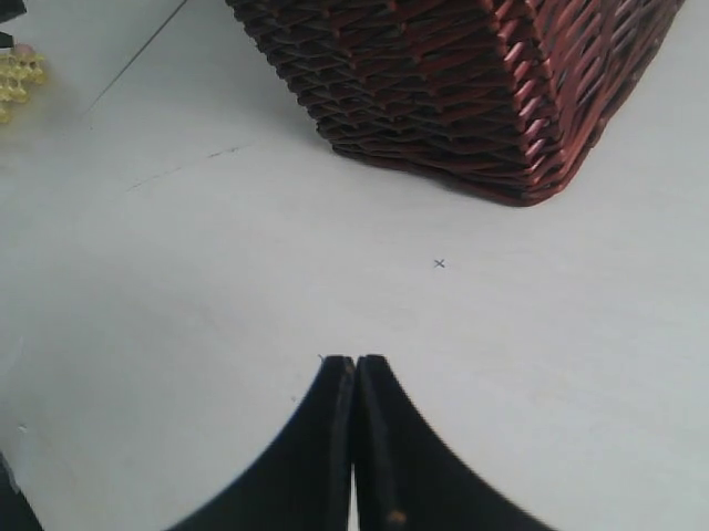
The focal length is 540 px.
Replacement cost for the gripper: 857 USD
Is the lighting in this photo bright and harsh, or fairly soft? The lighting is fairly soft and a little dim.
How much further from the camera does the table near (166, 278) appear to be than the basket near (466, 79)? 8.1 inches
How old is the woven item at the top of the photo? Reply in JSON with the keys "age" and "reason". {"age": null, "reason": "The photo can't show how old it is."}
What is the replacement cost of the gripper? 857 USD
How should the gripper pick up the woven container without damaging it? Grip the rim gently.
